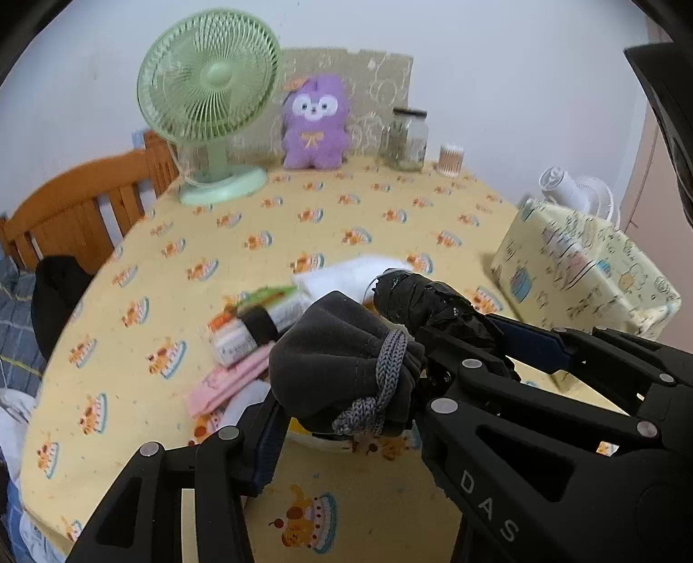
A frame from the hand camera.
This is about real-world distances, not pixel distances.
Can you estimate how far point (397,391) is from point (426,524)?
0.106 m

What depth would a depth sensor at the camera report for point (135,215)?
0.592 m

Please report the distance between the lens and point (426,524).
0.108 m

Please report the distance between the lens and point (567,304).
0.170 m

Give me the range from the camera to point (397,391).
0.084 m

